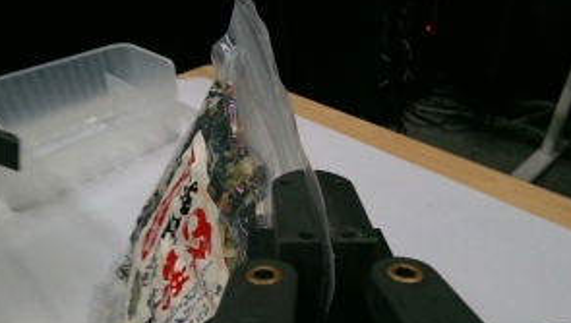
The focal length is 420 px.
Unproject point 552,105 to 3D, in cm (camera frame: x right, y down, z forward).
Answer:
(122.2, -25.6, 195.8)

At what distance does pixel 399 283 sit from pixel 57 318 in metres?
0.321

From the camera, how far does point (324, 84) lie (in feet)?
6.201

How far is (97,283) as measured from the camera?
1.096 feet

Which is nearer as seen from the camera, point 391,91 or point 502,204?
point 502,204

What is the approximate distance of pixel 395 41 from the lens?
1791 mm

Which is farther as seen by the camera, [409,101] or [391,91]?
[409,101]

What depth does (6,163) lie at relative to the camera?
0.282 m

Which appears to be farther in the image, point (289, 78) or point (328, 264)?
point (289, 78)

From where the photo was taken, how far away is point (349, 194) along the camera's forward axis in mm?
98

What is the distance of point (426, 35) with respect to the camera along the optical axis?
2.043m

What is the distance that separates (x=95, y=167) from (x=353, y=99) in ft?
4.960

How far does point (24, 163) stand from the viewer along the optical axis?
0.395m

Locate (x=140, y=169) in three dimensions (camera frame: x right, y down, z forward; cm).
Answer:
(-16.4, 0.9, 47.0)

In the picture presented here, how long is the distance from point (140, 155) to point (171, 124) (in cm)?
5.3

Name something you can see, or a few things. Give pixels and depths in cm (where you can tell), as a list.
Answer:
- bag (190, 225)
- container (72, 115): 55.6 cm

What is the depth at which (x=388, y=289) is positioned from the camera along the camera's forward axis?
0.215 ft

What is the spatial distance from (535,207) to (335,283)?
413 millimetres
